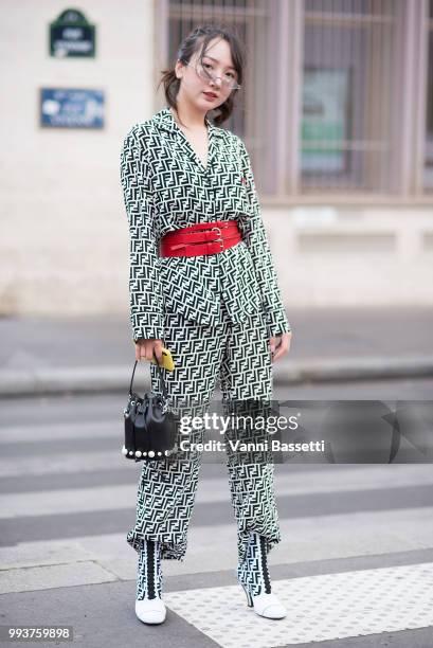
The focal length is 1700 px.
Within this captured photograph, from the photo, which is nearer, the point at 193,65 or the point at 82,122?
the point at 193,65

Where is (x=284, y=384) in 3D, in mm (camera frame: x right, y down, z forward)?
(573, 515, 14358)

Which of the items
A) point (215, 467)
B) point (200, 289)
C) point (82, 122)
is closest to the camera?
point (200, 289)

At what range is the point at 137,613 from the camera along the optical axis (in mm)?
5514

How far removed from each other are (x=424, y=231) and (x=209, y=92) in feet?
51.1

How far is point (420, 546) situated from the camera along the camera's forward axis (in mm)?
7037

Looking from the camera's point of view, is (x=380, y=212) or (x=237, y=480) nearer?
(x=237, y=480)

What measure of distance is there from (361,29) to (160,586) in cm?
1553

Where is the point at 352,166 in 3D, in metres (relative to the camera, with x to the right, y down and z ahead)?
(1.65, -1.92, 20.71)

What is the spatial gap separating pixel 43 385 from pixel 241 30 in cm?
758

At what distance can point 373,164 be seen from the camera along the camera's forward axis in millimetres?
20876

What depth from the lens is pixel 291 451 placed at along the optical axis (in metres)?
5.56

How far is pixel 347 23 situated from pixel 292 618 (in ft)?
50.6

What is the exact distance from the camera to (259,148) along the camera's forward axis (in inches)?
799

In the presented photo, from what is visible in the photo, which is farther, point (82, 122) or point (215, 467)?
point (82, 122)

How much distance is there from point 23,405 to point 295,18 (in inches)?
327

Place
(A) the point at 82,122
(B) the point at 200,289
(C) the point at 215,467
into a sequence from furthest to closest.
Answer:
(A) the point at 82,122, (C) the point at 215,467, (B) the point at 200,289

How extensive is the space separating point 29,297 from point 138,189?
13.5 meters

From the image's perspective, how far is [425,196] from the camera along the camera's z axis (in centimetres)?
2078

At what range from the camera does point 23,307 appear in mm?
18747

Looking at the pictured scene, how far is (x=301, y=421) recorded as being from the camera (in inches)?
218

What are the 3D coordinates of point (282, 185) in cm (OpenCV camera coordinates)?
(77, -162, 1995)

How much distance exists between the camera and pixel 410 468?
9.67 m
